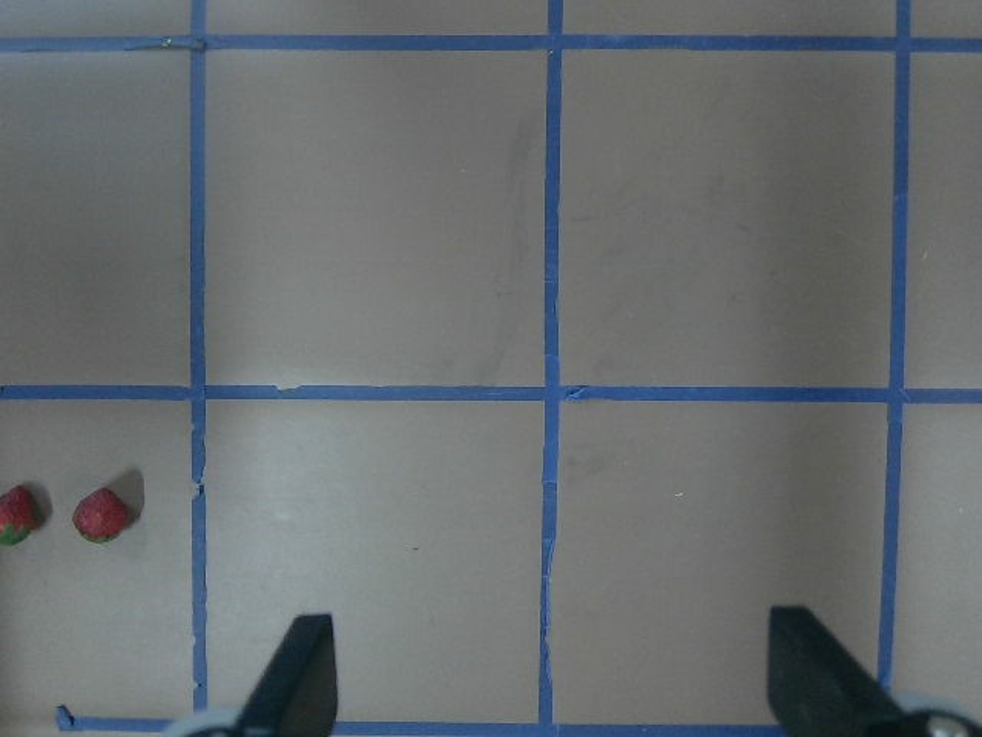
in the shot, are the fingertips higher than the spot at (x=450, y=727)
yes
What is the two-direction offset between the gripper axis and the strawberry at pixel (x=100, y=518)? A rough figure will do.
left by 0.27 metres, then down by 0.07 metres
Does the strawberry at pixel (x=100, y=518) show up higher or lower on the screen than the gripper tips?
higher
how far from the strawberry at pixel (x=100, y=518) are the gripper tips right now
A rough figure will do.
~0.41 metres
